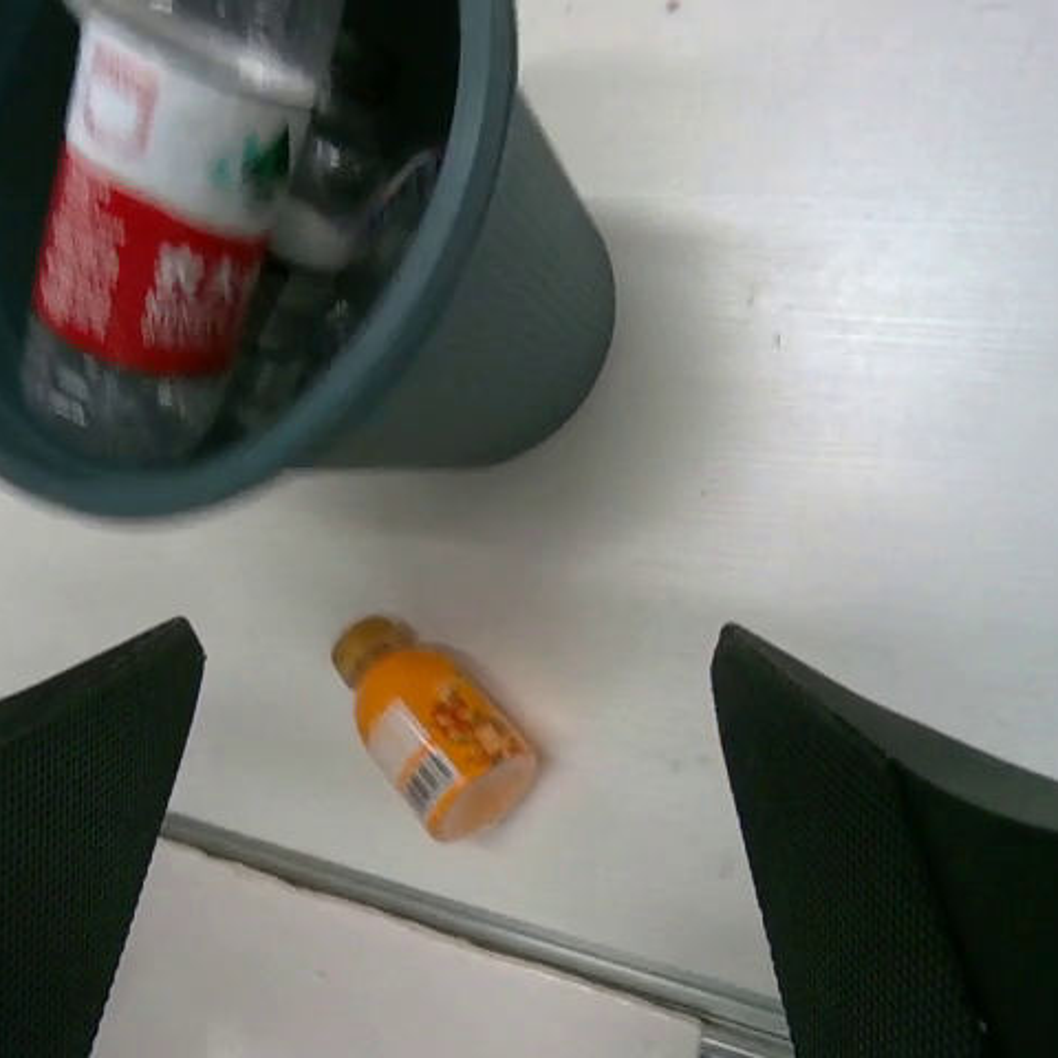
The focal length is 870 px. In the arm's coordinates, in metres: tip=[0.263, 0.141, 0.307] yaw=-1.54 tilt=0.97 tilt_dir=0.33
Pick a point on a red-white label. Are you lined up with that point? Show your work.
Red-white label: at (159, 221)
Going straight down, the gripper lands at: (714, 588)
Error right in the image ≈ -0.113 m
Error up in the image ≈ 0.107 m
Image right, in the arm's axes = (cos(yaw), sin(yaw)) = (cos(-1.54), sin(-1.54)) = (0.031, -1.000)
Image up, in the arm's axes = (-sin(yaw), cos(yaw)) = (1.000, 0.031)
Move = error right × image right + error up × image up = -0.113 × (0.031, -1.000) + 0.107 × (1.000, 0.031) = (0.103, 0.116) m
Goal = tip + move = (0.263, 0.141) + (0.103, 0.116) = (0.366, 0.257) m
Length of the move = √(0.103² + 0.116²) = 0.155 m
Lined up (within 0.02 m)? 0.155 ≥ 0.02, so no
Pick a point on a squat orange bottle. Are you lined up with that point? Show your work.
Squat orange bottle: at (448, 748)
Going straight down, the gripper lands at: (714, 588)
Error right in the image ≈ -0.109 m
Error up in the image ≈ -0.075 m
Image right, in the arm's axes = (cos(yaw), sin(yaw)) = (cos(-1.54), sin(-1.54)) = (0.031, -1.000)
Image up, in the arm's axes = (-sin(yaw), cos(yaw)) = (1.000, 0.031)
Move = error right × image right + error up × image up = -0.109 × (0.031, -1.000) + (-0.075) × (1.000, 0.031) = (-0.078, 0.107) m
Goal = tip + move = (0.263, 0.141) + (-0.078, 0.107) = (0.185, 0.248) m
Length of the move = √((-0.078)² + 0.107²) = 0.132 m
Lined up (within 0.02 m)? 0.132 ≥ 0.02, so no
